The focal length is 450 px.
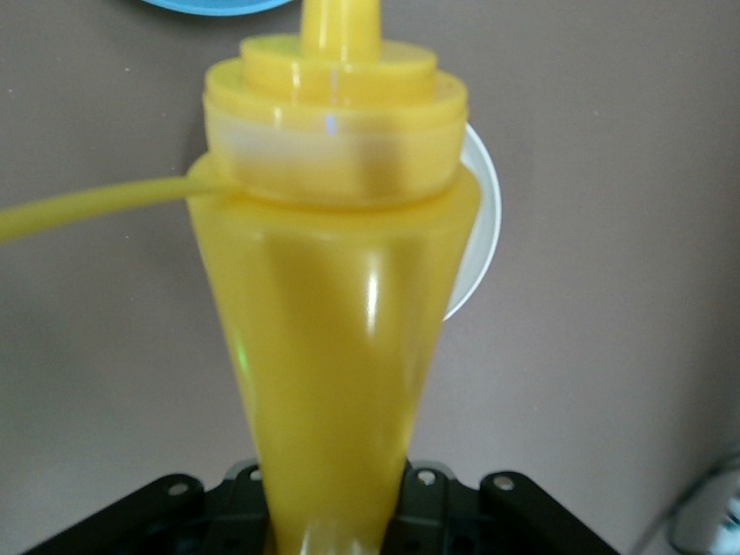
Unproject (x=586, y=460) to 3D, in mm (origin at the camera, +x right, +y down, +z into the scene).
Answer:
(234, 199, 486)

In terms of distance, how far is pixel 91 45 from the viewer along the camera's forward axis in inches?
10.03

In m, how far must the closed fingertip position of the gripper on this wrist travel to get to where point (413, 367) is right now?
0.065

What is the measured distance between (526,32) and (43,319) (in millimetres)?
394

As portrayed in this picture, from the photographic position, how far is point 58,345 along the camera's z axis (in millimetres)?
344

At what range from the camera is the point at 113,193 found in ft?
0.957

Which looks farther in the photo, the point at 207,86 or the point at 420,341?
the point at 207,86

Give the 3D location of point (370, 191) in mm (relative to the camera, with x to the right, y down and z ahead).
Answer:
(-1, -45, 229)

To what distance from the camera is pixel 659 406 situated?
0.457 m

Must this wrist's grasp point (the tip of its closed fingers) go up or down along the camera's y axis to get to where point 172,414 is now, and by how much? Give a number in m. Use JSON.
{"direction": "down", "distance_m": 0.059}

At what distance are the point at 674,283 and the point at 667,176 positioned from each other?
103 mm

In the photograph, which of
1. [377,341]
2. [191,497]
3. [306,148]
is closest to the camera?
[191,497]

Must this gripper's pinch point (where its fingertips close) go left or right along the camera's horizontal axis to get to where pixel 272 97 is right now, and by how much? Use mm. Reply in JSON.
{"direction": "left", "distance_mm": 39}

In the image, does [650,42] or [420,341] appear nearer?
[420,341]

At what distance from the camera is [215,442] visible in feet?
1.349

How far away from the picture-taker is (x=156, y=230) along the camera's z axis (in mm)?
311

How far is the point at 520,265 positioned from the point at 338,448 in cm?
30.3

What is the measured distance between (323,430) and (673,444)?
1.812 ft

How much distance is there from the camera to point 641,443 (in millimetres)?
482

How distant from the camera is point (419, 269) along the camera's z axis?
9.50 inches

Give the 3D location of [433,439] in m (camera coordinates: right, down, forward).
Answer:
(0.059, 0.159, 0.441)

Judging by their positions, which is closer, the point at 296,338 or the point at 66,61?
the point at 296,338

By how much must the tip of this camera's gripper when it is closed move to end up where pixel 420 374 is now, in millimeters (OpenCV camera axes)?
(36, -9, 75)

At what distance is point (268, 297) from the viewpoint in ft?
0.398

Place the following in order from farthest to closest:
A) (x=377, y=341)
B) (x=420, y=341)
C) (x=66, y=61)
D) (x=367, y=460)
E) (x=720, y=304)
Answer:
1. (x=720, y=304)
2. (x=66, y=61)
3. (x=420, y=341)
4. (x=377, y=341)
5. (x=367, y=460)

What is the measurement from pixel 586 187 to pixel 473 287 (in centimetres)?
11.4

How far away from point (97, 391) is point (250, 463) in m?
0.315
